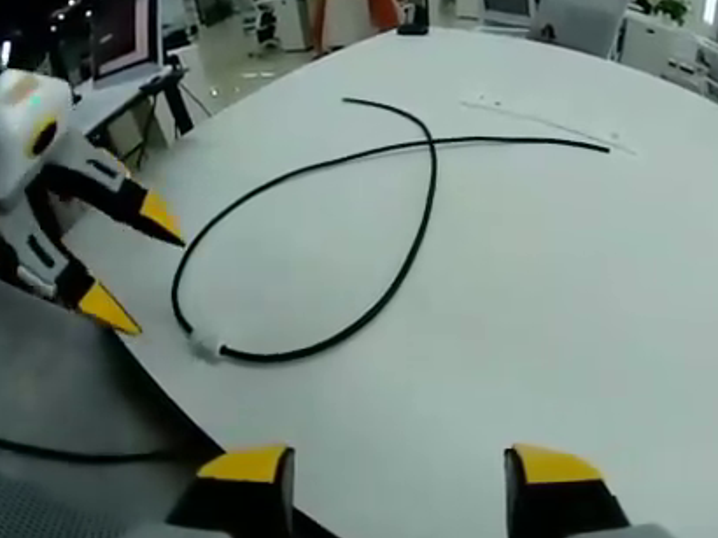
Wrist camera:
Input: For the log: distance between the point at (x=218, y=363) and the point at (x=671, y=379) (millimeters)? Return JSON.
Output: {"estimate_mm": 367}
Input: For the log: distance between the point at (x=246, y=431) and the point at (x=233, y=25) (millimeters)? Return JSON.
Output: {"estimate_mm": 5949}
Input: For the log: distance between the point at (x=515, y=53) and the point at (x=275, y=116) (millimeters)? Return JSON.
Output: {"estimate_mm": 613}
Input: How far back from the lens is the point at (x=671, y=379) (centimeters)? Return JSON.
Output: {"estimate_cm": 20.1}
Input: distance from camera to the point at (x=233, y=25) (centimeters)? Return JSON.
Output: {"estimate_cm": 445.2}
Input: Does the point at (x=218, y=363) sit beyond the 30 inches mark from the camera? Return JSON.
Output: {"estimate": false}
